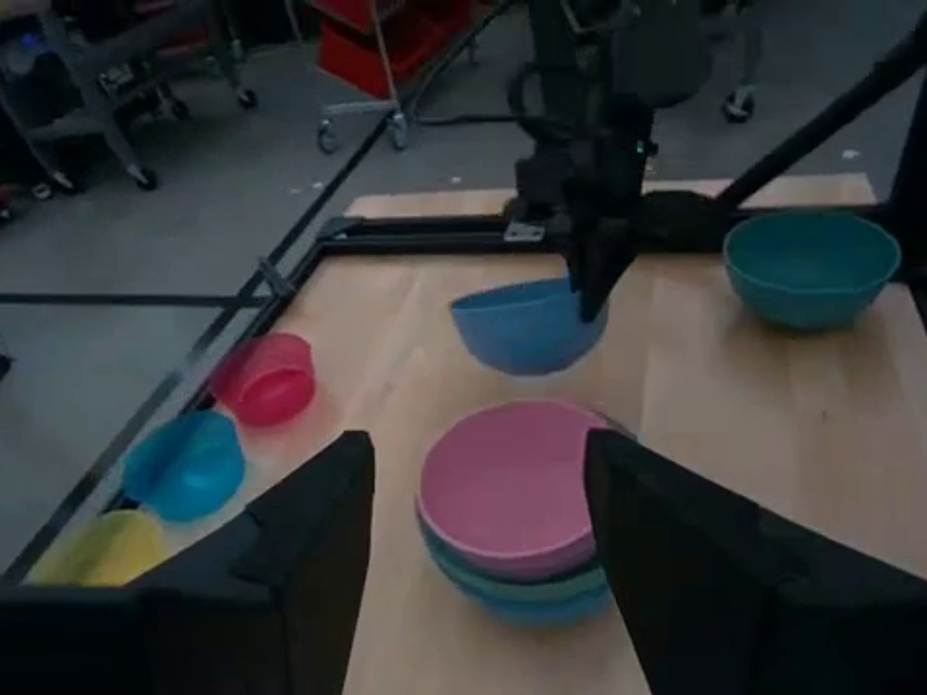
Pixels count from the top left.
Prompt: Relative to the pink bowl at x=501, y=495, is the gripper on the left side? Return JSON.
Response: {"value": true}

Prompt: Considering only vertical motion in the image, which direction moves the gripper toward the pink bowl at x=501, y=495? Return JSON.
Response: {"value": "down"}

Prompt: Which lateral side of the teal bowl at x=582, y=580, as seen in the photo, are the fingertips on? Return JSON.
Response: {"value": "left"}

